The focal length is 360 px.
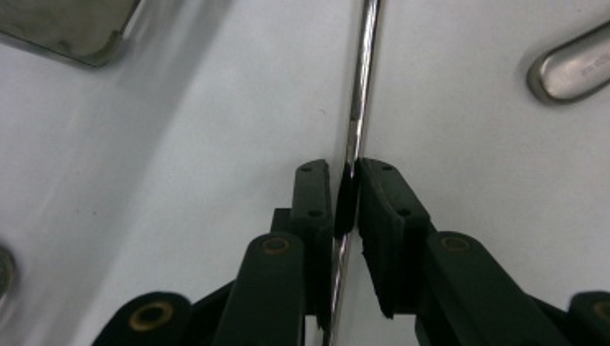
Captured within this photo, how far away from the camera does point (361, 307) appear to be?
11.3 cm

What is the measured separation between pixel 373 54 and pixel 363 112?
0.018 metres

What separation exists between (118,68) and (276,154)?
54mm

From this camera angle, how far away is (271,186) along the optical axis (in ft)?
0.362

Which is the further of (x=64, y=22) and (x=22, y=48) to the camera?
(x=22, y=48)

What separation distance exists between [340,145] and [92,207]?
79mm

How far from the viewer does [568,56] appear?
0.340ft

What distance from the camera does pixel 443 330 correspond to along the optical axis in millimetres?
58

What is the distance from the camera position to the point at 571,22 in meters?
0.106

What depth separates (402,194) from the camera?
0.080 metres

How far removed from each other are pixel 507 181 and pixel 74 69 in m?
0.137

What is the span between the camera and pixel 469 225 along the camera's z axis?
0.364 feet

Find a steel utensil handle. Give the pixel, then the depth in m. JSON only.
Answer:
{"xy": [597, 59], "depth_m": 0.103}

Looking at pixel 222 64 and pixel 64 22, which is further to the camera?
pixel 222 64

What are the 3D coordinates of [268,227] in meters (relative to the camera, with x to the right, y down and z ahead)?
(-0.011, 0.017, 0.111)

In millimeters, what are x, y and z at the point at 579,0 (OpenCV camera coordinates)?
(85, -53, 106)

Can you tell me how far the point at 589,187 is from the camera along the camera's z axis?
0.359 ft
